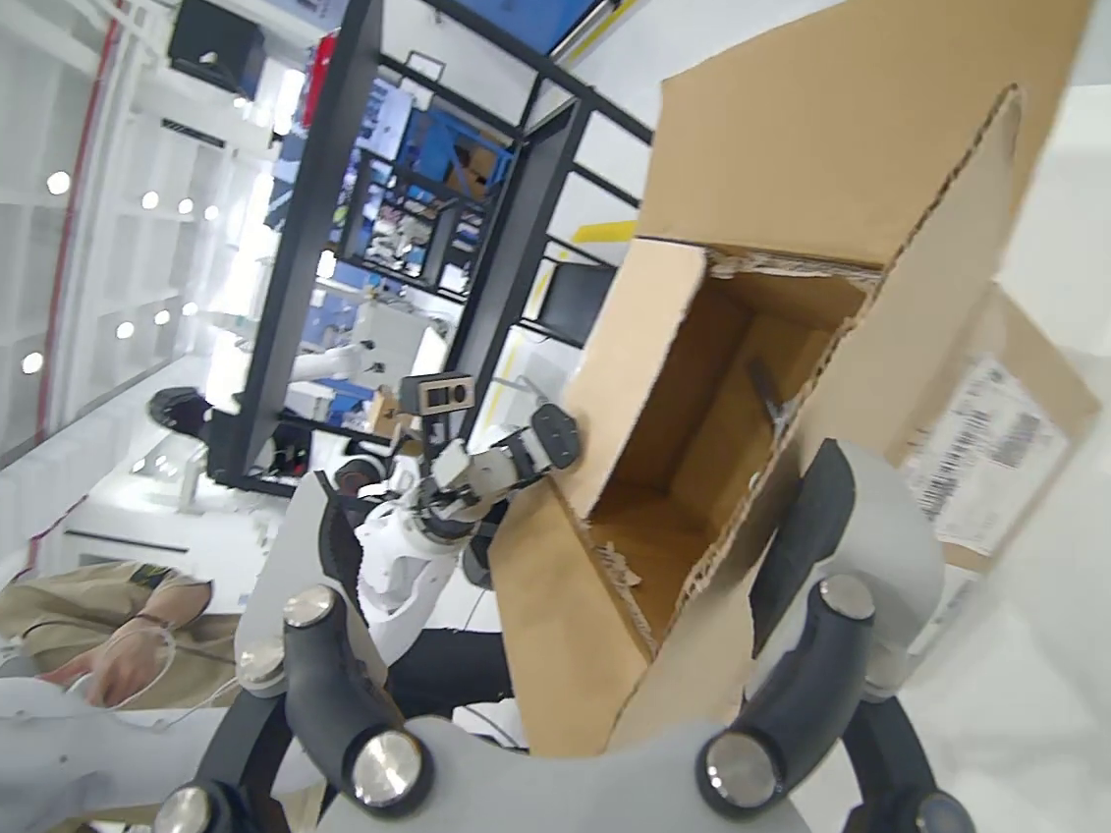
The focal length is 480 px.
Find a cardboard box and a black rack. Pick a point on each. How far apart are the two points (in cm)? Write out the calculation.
Cardboard box: pixel (681, 527), depth ≈ 45.6 cm
Black rack: pixel (313, 209), depth ≈ 69.1 cm
Offset in the image plane ≈ 64.9 cm
Depth offset = 69.1 − 45.6 = 23.5 cm
Straight-line distance = √(offset in the image plane² + depth offset²) = √(64.9² + 23.5²) = 69.0 cm
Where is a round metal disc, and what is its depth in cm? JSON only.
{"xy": [388, 764], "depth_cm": 5.9}
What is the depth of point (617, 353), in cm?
40.4
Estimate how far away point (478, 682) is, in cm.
96.9
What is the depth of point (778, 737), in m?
0.062
